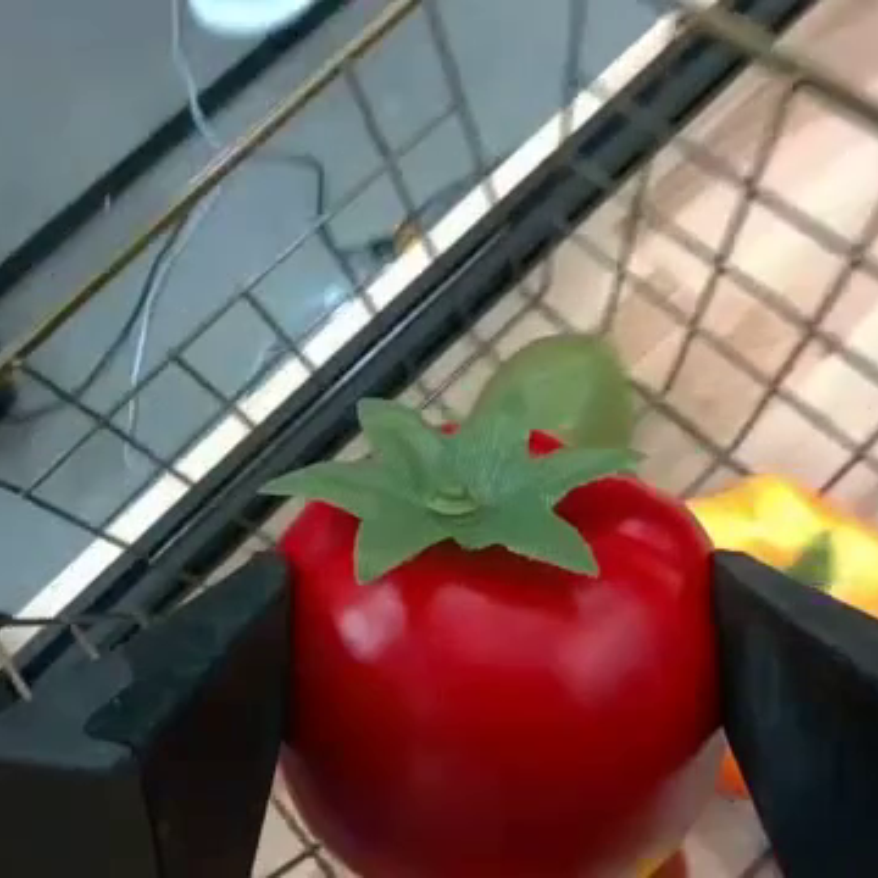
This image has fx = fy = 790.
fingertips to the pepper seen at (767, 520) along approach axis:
0.075 meters
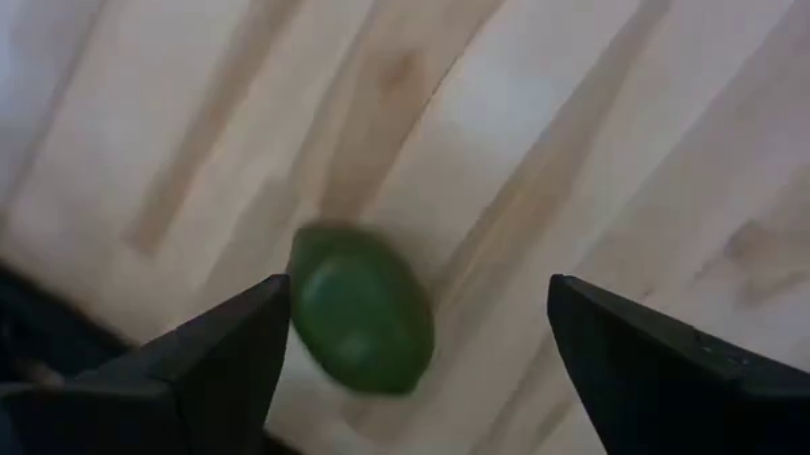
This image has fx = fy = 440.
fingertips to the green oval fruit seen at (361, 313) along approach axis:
0.036 meters
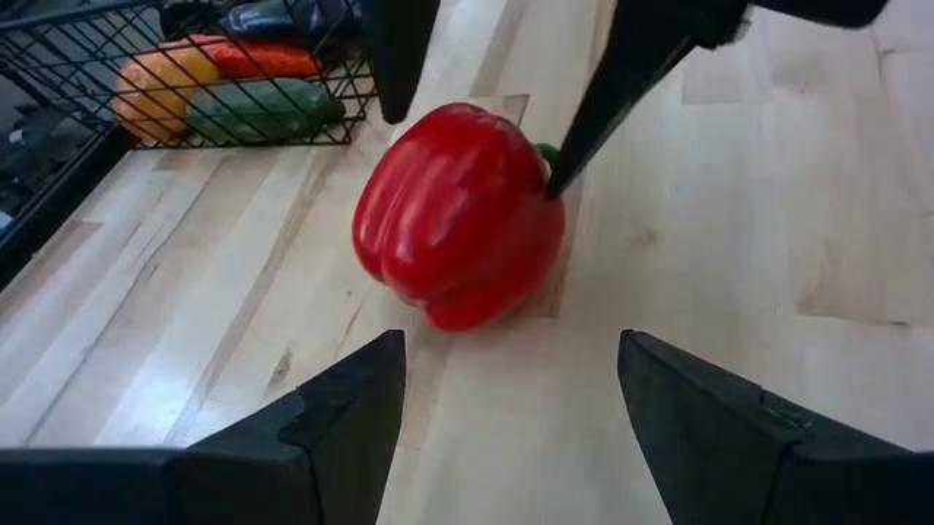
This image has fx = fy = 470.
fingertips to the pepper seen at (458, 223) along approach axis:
0.057 meters
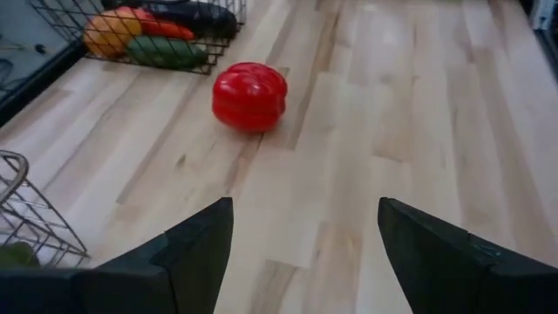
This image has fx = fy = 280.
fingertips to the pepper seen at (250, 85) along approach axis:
0.220 meters
